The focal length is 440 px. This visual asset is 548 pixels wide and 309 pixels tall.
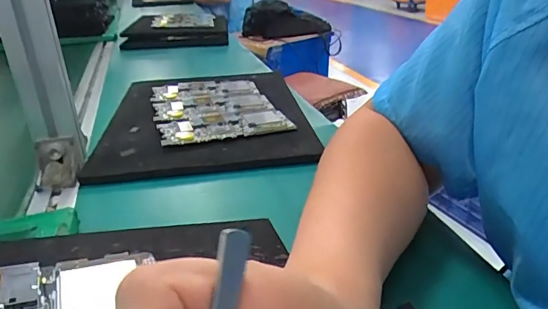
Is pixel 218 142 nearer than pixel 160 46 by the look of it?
Yes

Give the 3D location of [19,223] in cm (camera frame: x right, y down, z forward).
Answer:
(-19.6, 5.3, 35.3)

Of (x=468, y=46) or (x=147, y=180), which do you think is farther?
(x=147, y=180)

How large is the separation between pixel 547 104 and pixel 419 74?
10.3cm

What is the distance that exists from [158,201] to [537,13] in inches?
14.10

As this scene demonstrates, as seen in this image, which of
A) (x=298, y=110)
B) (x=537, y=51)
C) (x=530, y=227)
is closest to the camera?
(x=537, y=51)

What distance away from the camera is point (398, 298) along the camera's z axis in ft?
0.946

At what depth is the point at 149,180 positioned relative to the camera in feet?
1.445

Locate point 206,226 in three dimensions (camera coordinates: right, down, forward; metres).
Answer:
(-0.049, 0.053, 0.327)

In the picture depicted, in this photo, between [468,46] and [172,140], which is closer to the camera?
[468,46]

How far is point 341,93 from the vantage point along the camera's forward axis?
1.289 m

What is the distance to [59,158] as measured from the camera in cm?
45.2

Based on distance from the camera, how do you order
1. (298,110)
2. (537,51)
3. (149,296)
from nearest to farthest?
(149,296) < (537,51) < (298,110)

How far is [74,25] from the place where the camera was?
1.066 metres

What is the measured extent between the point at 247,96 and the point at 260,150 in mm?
175

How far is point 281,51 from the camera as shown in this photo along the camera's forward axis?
4.976 ft

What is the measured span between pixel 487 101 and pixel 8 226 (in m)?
0.352

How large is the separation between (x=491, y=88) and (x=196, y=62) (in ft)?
2.735

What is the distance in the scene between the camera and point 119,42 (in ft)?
3.107

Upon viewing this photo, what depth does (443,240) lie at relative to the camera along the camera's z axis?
1.076 ft

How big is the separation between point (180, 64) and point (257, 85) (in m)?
0.378

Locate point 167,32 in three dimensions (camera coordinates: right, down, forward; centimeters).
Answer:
(-23.9, -27.4, 99.7)

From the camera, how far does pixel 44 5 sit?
1.337 feet
